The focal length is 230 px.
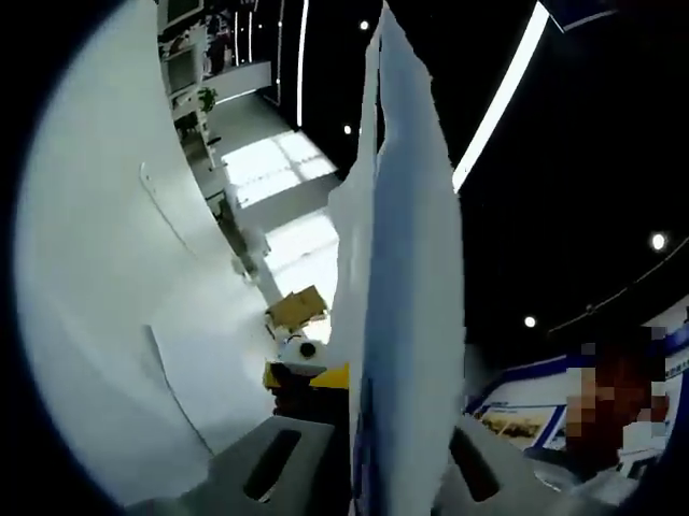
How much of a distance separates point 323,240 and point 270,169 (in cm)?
182.9

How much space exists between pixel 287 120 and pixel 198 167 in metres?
2.924

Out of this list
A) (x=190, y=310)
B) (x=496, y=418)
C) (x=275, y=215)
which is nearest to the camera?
(x=190, y=310)

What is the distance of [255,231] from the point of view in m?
2.425

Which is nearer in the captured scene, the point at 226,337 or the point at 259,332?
the point at 226,337

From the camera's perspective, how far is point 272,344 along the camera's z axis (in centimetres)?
96.7

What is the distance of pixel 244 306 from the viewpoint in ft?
2.669

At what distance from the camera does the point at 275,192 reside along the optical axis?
331.4 centimetres

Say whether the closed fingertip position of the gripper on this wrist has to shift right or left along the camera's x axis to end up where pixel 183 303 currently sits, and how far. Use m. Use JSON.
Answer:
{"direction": "left", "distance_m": 0.290}

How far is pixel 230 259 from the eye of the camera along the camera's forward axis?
106.8cm

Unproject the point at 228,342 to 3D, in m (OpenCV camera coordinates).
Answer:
(-0.296, 0.180, 0.402)

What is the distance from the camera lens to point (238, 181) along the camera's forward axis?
3.325 meters

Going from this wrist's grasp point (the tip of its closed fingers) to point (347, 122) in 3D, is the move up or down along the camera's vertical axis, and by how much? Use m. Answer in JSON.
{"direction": "up", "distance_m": 2.241}

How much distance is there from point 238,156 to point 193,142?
4.473 feet

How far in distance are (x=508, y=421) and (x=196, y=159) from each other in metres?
4.282

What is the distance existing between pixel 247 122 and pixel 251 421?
19.762 feet

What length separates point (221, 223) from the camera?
2544 millimetres

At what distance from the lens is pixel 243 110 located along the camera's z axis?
4.519 m

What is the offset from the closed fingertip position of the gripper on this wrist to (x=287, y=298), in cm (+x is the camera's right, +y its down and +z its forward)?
(-60.1, 25.6, 155.7)

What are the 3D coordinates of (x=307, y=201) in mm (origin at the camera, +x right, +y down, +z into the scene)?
(-881, -873, 3293)

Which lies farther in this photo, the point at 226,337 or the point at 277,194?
the point at 277,194

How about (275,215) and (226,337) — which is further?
(275,215)

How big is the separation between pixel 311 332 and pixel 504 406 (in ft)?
6.678

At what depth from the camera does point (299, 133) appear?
167.17 inches

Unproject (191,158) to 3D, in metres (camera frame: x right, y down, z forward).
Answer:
(-2.468, -1.423, 2.263)

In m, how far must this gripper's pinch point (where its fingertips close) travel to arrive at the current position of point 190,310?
0.336

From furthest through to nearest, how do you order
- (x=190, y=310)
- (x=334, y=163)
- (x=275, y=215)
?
(x=334, y=163), (x=275, y=215), (x=190, y=310)
